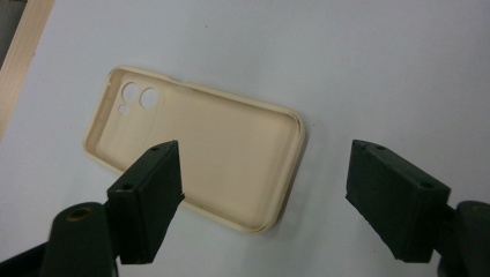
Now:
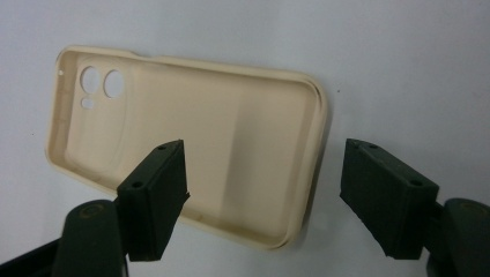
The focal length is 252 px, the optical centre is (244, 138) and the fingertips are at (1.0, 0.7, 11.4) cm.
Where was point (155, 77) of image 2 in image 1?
[182, 98]
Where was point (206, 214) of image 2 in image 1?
[204, 204]
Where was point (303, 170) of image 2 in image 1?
[282, 177]
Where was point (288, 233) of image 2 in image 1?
[265, 222]
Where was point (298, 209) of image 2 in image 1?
[275, 206]
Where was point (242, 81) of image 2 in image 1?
[245, 109]
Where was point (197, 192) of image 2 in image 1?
[197, 185]
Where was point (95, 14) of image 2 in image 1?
[145, 45]
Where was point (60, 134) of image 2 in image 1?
[97, 130]
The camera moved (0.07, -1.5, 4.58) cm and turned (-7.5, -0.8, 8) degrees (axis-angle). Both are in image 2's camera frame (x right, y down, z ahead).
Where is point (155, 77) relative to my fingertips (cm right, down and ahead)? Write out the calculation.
Match in image 1: (182, 98)
Lens distortion: small
Corrected for the turn = (182, 98) rotated by (7.5, 0.8, -8) degrees = (177, 73)
Disparity in x = 177 - 155 = 22 px
Pixels from centre = 177 - 244 = -67 px
Depth = (focal length · move right - pixels from centre · move ahead) / disparity = (252 · 0.07 - (-67) · 4.58) / 22 = (17.64 - (-306.86)) / 22 = 324.5 / 22 = 14.8 cm
Right of the camera = (x - centre x) · depth / focal length = (155 - 244) · 14.8 / 252 = -5.2 cm
Down from the camera = (y - centre y) · depth / focal length = (77 - 138) · 14.8 / 252 = -3.6 cm
From the fingertips = (right, down, depth) - fingertips = (-5.2, -3.6, 14.8) - (1.0, 0.7, 11.4) = (-6.2, -4.3, 3.4) cm
Between the fingers? no
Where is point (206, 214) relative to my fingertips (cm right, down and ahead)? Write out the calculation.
Match in image 1: (204, 204)
Lens distortion: small
Corrected for the turn = (204, 204) rotated by (7.5, 0.8, -8) degrees = (216, 174)
Disparity in y = 174 - 214 = -40 px
Pixels from centre = 174 - 138 = 36 px
Depth = (focal length · move down - pixels from centre · move ahead) / disparity = (252 · (-1.5) - 36 · 4.58) / (-40) = (-378 - 164.88) / (-40) = -542.88 / (-40) = 13.6 cm
Right of the camera = (x - centre x) · depth / focal length = (206 - 244) · 13.6 / 252 = -2.1 cm
Down from the camera = (y - centre y) · depth / focal length = (214 - 138) · 13.6 / 252 = 4.1 cm
From the fingertips = (right, down, depth) - fingertips = (-2.1, 4.1, 13.6) - (1.0, 0.7, 11.4) = (-3.1, 3.4, 2.2) cm
Between the fingers? no
